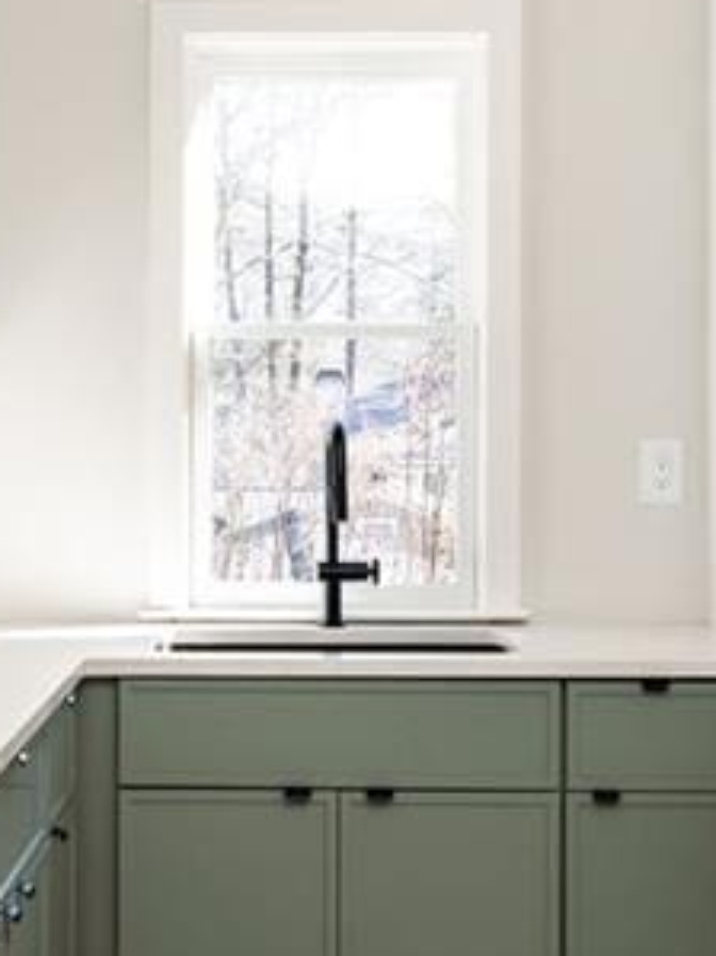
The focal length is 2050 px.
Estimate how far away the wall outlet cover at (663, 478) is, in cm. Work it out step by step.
Edges: (661, 438), (661, 509)
Actual size: about 14.4 cm
Size in the image = 509 - 438 = 71 px
Distance from the camera = focal length * actual size / size in the image = 2050 * 14.4 / 71 = 415.8 cm
